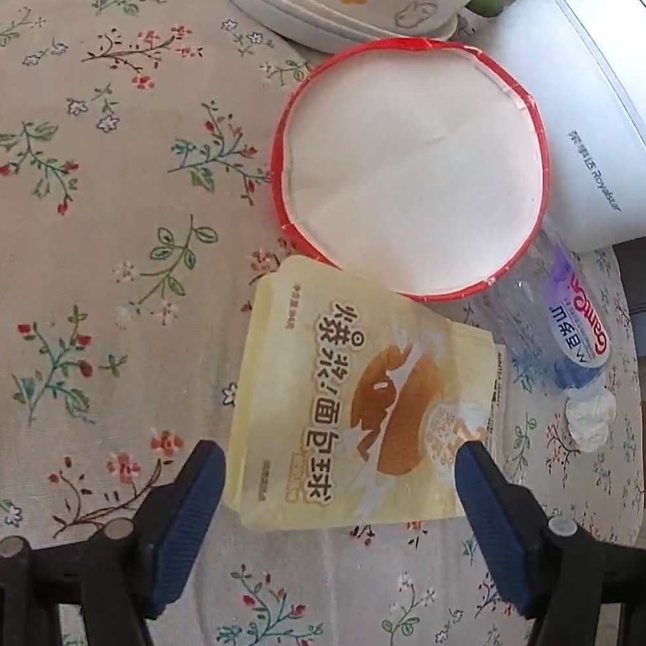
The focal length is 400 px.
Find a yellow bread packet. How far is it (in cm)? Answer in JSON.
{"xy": [361, 392], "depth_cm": 14.5}
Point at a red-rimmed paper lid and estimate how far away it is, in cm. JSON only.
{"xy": [412, 151], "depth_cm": 15.0}
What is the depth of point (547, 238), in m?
0.167
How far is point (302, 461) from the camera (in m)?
0.130
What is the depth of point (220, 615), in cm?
12.4
